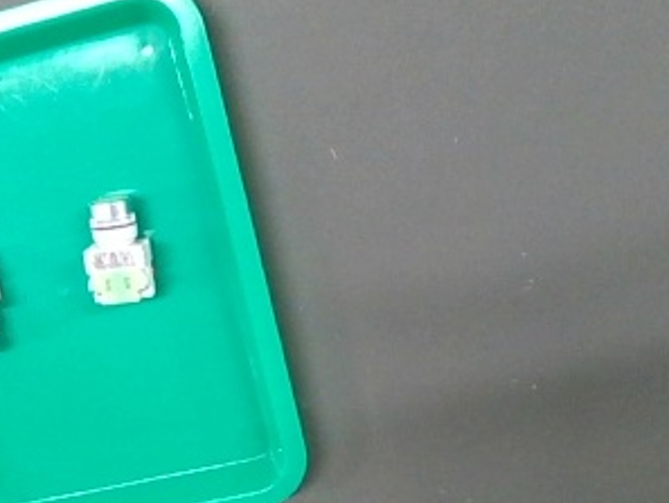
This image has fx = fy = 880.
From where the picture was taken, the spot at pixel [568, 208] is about 55.3 cm away.
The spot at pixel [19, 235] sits 54.1 cm from the camera.
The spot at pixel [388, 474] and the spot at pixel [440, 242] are 15.8 cm apart.
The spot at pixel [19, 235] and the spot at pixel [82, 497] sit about 18.3 cm from each other.
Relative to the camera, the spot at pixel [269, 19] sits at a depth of 52.6 cm.
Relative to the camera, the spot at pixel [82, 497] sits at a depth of 56.9 cm.
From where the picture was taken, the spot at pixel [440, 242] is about 55.3 cm away.
